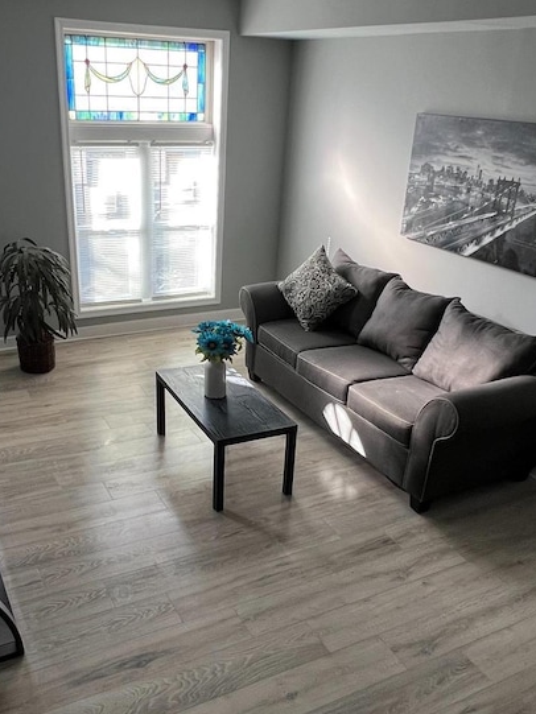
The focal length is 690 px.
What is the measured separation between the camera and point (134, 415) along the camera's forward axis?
456 centimetres

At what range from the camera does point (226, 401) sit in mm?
3837

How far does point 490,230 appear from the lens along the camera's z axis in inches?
167

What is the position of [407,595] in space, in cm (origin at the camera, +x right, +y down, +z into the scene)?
(62, 107, 304)

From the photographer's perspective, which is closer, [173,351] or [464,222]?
[464,222]

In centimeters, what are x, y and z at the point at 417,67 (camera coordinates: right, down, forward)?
(97, -186, 469)

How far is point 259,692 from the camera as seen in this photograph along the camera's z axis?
2493 millimetres

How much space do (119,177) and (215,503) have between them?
3.09 meters

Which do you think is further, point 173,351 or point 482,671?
point 173,351

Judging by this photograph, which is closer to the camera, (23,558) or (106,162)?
(23,558)

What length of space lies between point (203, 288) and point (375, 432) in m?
2.88

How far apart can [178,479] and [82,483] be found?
1.75 ft

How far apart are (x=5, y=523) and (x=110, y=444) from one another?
935mm

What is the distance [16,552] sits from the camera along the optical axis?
3148 millimetres

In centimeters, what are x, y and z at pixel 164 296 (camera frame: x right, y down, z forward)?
(-92, -52, 609)

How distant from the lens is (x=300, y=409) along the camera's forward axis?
4676mm

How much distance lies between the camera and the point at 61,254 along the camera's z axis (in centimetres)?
540

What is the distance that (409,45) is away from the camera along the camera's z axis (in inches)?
186

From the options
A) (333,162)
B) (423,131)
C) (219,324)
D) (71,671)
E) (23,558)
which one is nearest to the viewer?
(71,671)

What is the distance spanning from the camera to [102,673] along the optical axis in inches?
99.4

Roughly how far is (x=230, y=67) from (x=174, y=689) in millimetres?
4765

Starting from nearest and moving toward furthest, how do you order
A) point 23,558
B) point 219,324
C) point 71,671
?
1. point 71,671
2. point 23,558
3. point 219,324

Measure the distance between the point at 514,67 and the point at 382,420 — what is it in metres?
2.09
